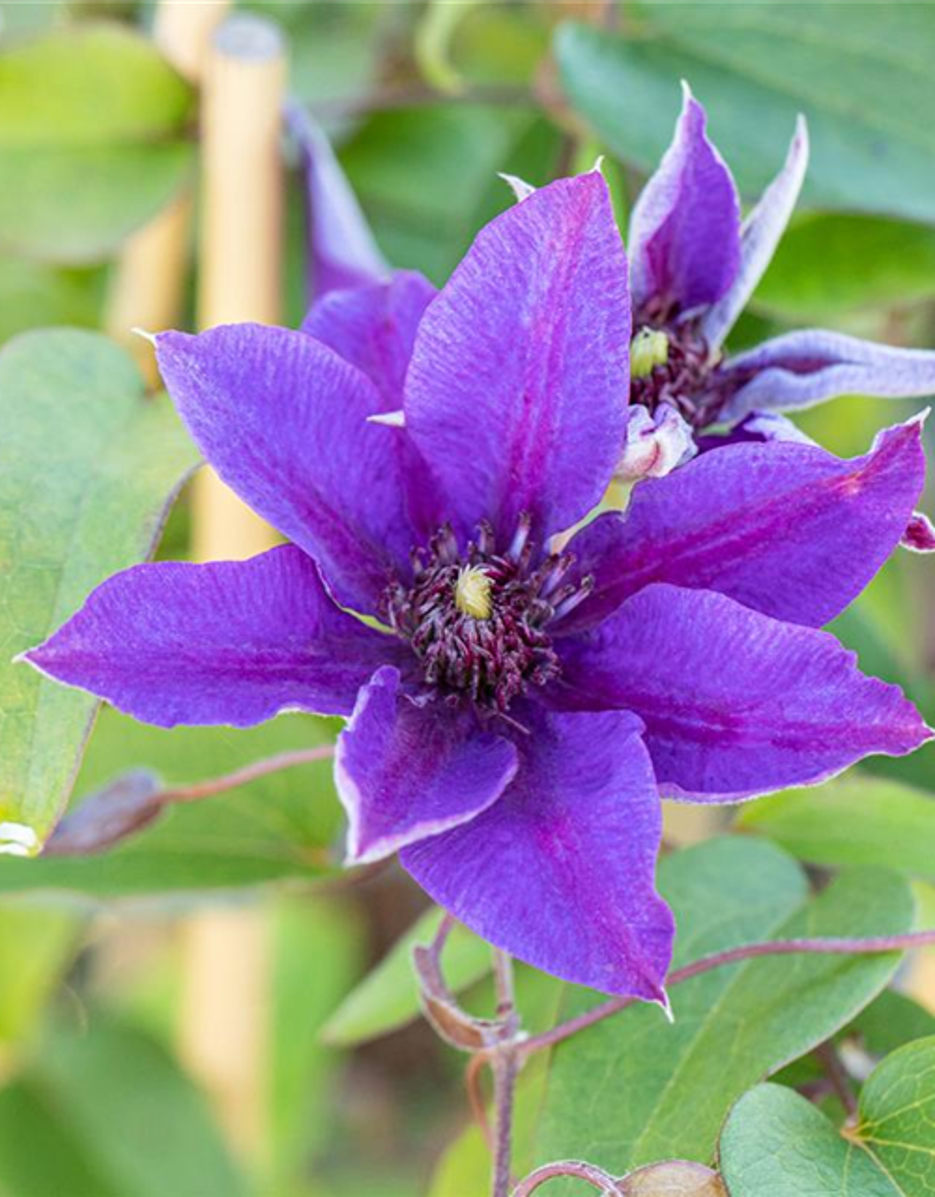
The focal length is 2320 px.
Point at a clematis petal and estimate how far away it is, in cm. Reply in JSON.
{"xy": [215, 642], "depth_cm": 28.3}
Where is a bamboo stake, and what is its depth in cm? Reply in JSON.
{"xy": [236, 530], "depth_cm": 44.2}
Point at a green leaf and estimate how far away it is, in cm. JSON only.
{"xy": [719, 1009], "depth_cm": 32.9}
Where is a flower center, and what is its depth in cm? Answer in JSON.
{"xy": [483, 616], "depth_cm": 30.3}
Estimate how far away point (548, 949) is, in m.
0.268
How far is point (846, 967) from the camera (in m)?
0.324
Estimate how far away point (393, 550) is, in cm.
31.3
